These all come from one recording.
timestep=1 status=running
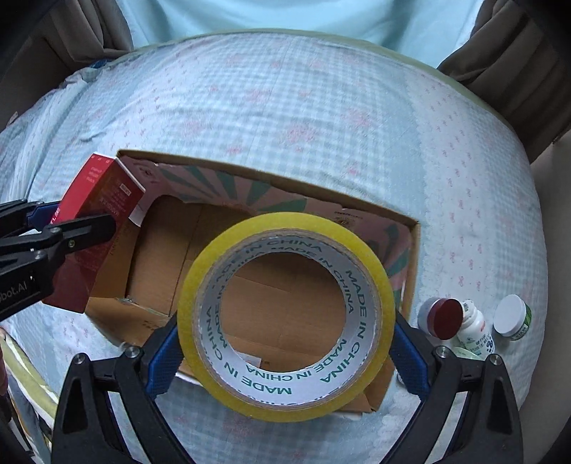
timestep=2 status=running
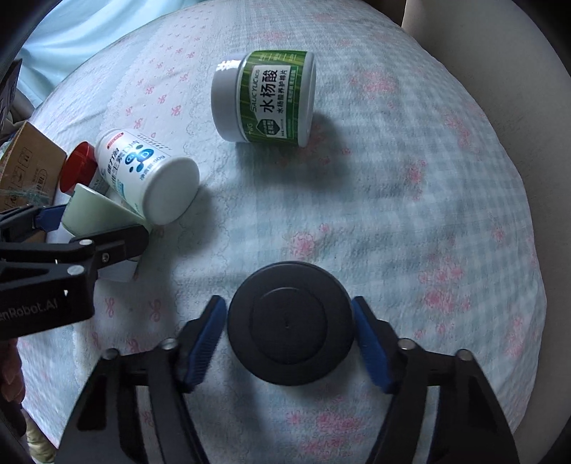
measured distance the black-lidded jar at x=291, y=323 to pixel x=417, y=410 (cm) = 5.9
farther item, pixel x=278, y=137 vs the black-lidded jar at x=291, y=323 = pixel x=278, y=137
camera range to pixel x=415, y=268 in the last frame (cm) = 12.3
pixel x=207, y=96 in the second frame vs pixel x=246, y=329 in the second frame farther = pixel x=207, y=96 in the second frame
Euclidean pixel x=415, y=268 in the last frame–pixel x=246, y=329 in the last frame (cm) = 10.9
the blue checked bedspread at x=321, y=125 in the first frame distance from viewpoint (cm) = 28.4
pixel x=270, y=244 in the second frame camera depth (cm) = 13.3
